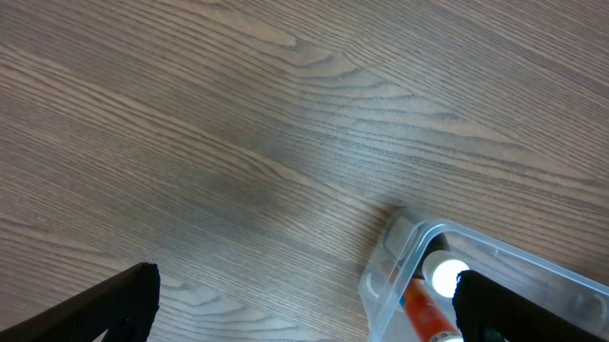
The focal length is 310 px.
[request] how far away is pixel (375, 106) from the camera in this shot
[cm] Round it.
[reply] 32 cm
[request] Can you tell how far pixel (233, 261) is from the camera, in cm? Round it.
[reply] 33 cm
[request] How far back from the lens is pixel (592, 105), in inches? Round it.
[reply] 13 in
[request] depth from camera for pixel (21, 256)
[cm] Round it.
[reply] 32 cm
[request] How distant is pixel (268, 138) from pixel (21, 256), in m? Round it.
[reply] 0.29 m
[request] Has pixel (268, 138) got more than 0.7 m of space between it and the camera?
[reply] no
